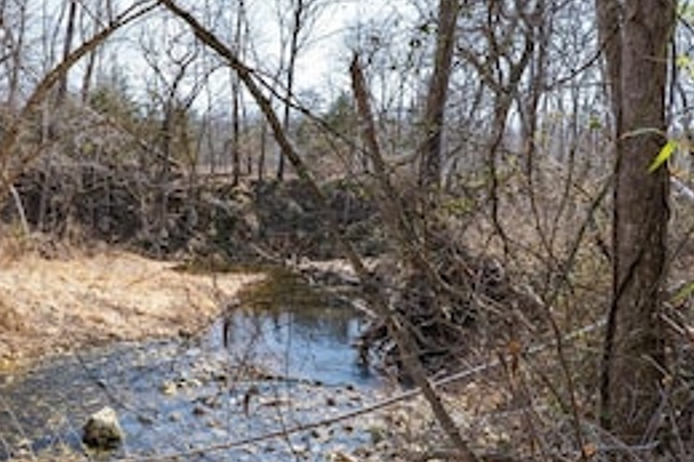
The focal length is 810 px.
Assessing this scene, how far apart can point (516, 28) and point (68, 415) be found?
5156 mm

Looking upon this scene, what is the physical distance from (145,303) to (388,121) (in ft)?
27.6

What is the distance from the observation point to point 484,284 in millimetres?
3347

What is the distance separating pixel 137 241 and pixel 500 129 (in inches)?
643

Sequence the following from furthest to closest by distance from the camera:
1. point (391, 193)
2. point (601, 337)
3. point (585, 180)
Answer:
point (585, 180)
point (601, 337)
point (391, 193)

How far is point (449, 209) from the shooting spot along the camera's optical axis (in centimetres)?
413

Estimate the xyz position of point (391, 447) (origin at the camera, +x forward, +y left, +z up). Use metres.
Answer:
(5.94, -0.28, -1.55)

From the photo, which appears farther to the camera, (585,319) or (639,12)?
(585,319)

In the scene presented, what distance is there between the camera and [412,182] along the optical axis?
3.32 metres

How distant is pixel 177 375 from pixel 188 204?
11.8 m

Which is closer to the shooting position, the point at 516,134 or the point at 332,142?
the point at 332,142

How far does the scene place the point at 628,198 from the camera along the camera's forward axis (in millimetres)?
3166

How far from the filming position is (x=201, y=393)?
763 cm

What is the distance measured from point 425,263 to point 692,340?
4.26 feet

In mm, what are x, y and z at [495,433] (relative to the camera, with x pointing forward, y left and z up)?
(4080, -673, -975)

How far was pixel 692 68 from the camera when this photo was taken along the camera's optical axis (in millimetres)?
4964

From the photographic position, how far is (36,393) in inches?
287

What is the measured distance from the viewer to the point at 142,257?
660 inches

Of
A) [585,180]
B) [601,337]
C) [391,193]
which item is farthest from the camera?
[585,180]

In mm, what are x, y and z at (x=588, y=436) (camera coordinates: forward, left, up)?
(2707, -722, -642)

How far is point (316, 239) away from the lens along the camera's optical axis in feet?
13.2

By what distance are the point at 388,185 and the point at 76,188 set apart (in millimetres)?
16681
